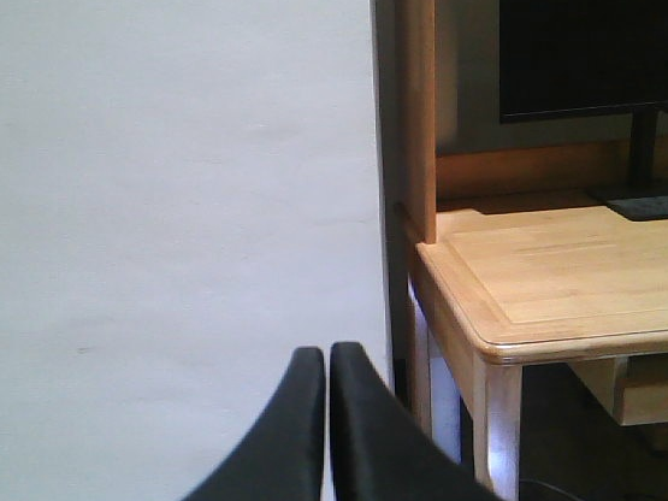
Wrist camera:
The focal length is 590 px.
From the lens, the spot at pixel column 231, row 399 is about 94.0 cm away.
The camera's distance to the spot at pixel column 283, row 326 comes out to 90.1 cm.
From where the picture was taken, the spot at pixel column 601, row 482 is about 142.0 cm away.
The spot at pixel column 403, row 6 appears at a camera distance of 89.7 cm.
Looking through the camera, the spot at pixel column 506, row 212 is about 97.9 cm away.
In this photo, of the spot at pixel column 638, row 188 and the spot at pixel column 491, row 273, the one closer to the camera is the spot at pixel column 491, row 273.
